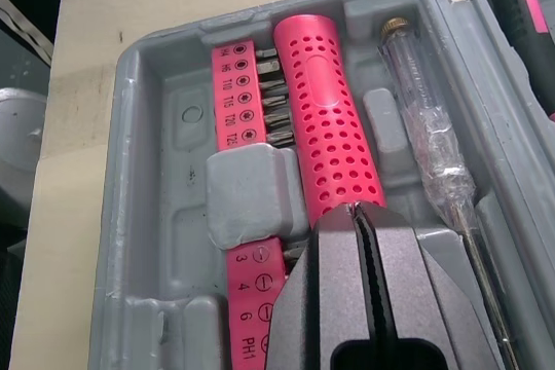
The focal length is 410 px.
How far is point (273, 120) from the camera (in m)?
0.136
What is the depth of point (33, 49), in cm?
66.9
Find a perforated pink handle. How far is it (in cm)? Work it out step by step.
Pixel: (337, 167)
Edges: (293, 123), (354, 106)
Size in the image = sqrt((354 - 293)**2 + (123 - 106)**2) = 63 px
Actual size ~ 2.0 cm
Distance from the camera = focal length * actual size / size in the image = 410 * 2.0 / 63 = 13.0 cm
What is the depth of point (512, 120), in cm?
11.8
